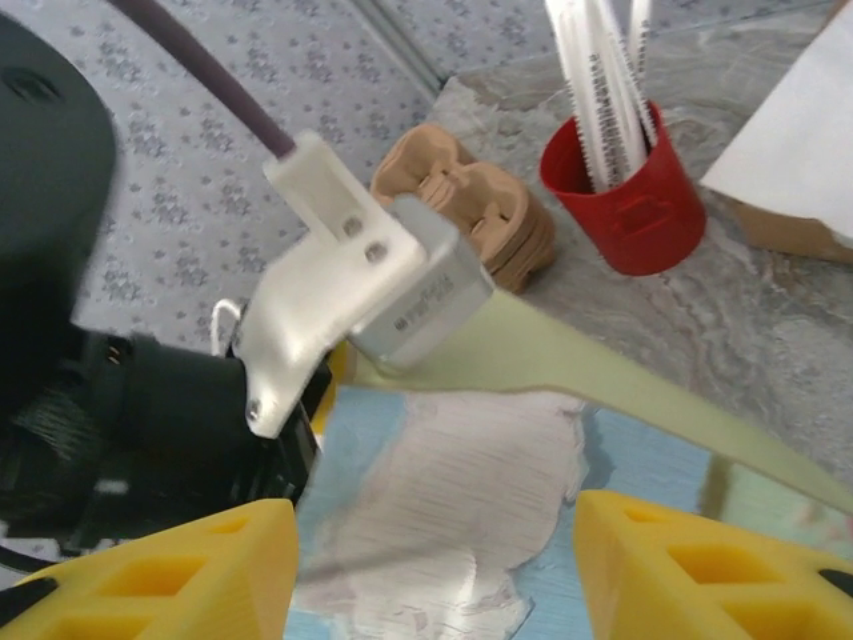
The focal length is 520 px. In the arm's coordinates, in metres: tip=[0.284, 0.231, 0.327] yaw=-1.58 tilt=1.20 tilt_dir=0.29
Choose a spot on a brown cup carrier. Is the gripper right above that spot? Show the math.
Brown cup carrier: pixel (465, 212)
Going straight down, the gripper lands: below the picture
Error right in the picture ~ -0.120 m
Error up in the picture ~ 0.367 m
Picture right, in the arm's axes = (cos(yaw), sin(yaw)) = (cos(-1.58), sin(-1.58)) = (-0.009, -1.000)
Picture up, in the arm's axes = (-sin(yaw), cos(yaw)) = (1.000, -0.009)
Move = error right * picture right + error up * picture up = -0.120 * (-0.009, -1.000) + 0.367 * (1.000, -0.009) = (0.368, 0.117) m
Goal = tip + move = (0.284, 0.231) + (0.368, 0.117) = (0.652, 0.348) m
Distance to move = sqrt(0.368**2 + 0.117**2) = 0.386 m
Lined up (within 0.02 m)? 0.386 >= 0.02, so no
